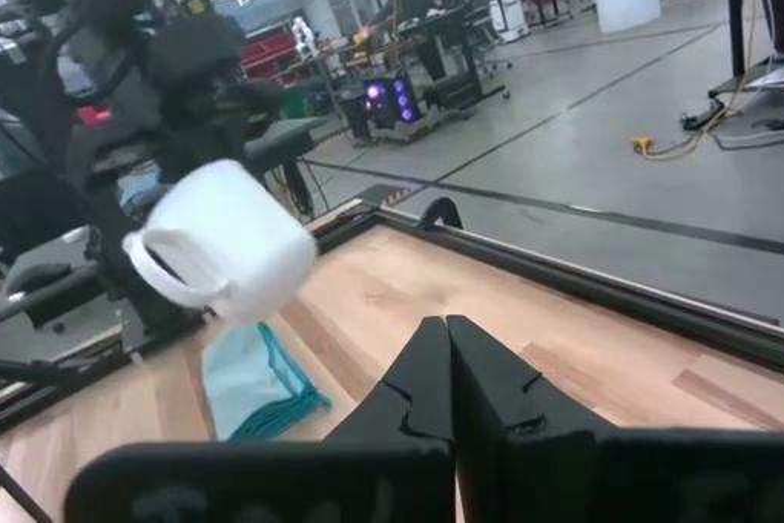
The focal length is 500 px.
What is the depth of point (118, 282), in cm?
68.1
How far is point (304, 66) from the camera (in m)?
5.034
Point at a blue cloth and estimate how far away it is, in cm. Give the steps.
Location: (263, 394)
Endpoints: (211, 407), (294, 360)
Span in the image = √((294 − 211)² + (407 − 360)²) = 95 px
Real span ≈ 9.5 cm
Depth = focal length × real span / span in the image = 500 × 9.5 / 95 = 50.0 cm
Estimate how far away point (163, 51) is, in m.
0.355
